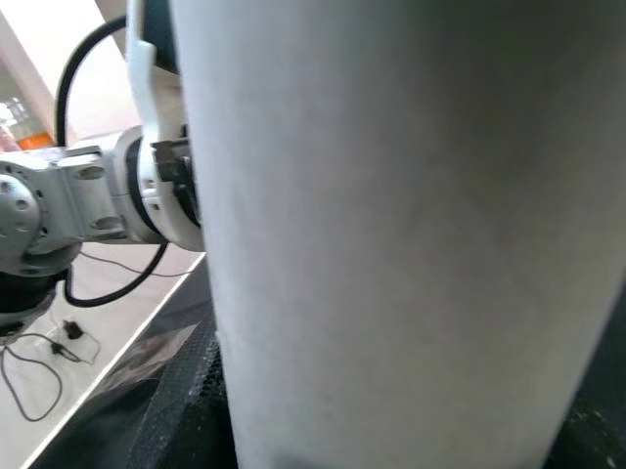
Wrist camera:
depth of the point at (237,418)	0.064 metres
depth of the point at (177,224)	0.175 metres
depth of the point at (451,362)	0.051 metres
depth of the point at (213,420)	0.061 metres
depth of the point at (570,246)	0.046 metres
